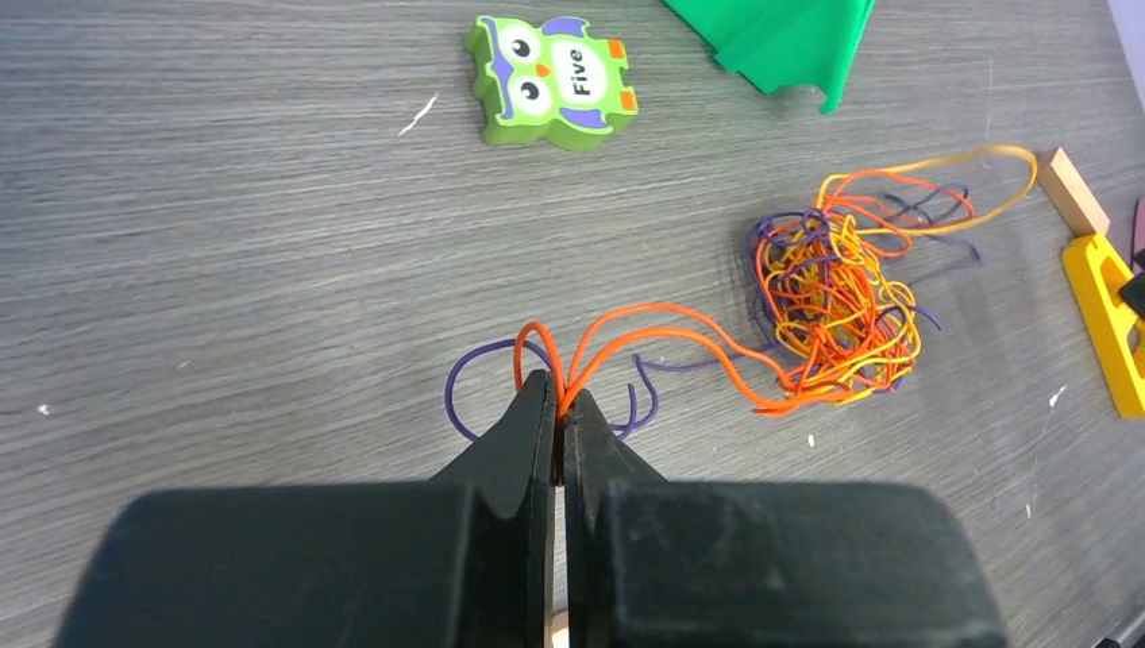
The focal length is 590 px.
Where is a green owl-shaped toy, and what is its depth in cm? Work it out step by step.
Pixel: (550, 88)
Endpoints: (475, 82), (623, 85)
Span in pixels = √((623 − 475)² + (85 − 82)²) = 148 px
Real span ≈ 6.6 cm
Depth = focal length × real span ÷ span in pixels = 590 × 6.6 ÷ 148 = 26.3 cm
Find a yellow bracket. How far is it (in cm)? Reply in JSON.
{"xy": [1099, 273], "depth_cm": 42.0}
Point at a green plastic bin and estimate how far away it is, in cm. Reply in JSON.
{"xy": [785, 41], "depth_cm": 28.5}
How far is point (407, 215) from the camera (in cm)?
22.8
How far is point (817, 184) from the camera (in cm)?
33.2
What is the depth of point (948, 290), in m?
0.366
